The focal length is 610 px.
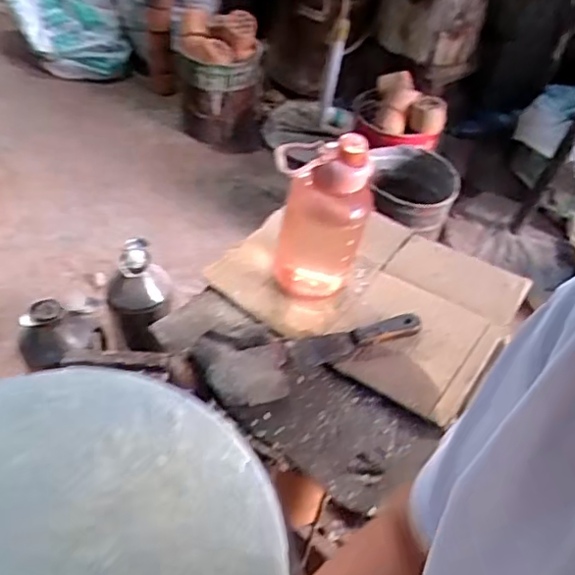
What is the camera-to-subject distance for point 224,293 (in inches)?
33.46

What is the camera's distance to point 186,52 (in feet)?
6.444

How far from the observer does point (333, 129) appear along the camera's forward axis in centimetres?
240.6

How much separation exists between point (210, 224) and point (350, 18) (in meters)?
0.842

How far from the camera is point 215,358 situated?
29.12 inches

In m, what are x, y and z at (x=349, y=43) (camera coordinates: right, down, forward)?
(0.223, -0.872, 2.181)

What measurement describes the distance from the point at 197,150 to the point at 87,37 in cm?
74.1

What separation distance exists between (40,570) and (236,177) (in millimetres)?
1799

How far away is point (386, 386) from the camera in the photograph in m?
0.782

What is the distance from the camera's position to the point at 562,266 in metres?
2.065

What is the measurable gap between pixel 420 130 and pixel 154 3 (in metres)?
1.121

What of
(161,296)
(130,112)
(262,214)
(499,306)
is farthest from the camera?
(130,112)

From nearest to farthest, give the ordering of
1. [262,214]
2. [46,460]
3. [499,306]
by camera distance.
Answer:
1. [46,460]
2. [499,306]
3. [262,214]

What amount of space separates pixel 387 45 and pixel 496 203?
0.696 metres

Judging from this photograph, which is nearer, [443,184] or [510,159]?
[443,184]

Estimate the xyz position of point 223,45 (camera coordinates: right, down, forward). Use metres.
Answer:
(-0.213, -0.802, 2.021)

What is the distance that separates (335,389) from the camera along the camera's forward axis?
770mm

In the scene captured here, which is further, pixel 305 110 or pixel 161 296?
pixel 305 110

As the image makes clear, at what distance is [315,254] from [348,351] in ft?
0.569

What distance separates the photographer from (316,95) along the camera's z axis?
246.7 centimetres

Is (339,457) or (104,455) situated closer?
(104,455)

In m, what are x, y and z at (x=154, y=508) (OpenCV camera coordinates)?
(-0.113, 0.189, 0.520)

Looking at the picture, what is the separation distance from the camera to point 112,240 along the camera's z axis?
6.390ft
